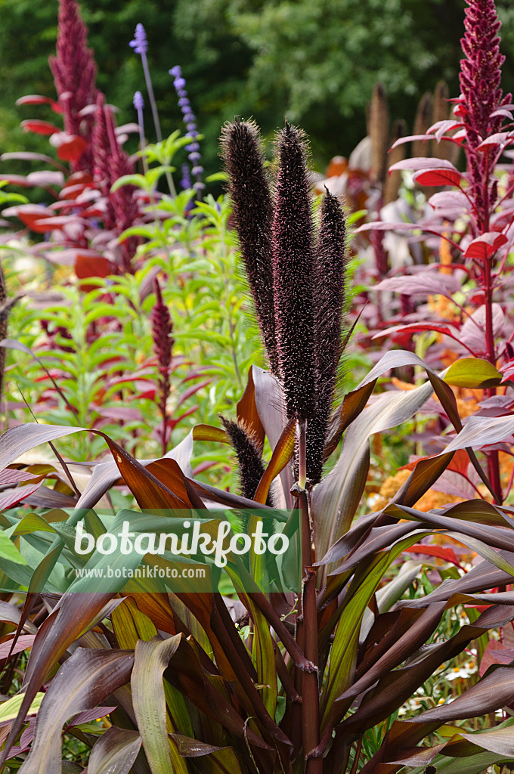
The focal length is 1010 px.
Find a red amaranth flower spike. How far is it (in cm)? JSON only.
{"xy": [109, 173], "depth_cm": 166.1}
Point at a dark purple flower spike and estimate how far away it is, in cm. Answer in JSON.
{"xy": [327, 325], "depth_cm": 66.9}
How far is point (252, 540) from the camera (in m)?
0.702
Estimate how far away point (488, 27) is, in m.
0.884
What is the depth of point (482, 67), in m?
0.886
